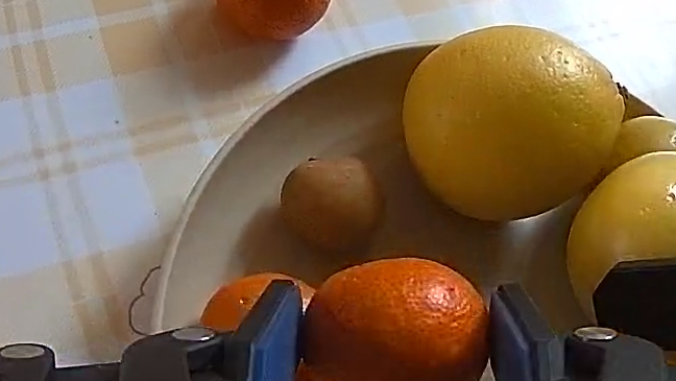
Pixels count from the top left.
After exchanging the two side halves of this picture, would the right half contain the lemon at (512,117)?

No.

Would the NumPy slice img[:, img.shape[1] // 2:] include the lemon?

Yes.

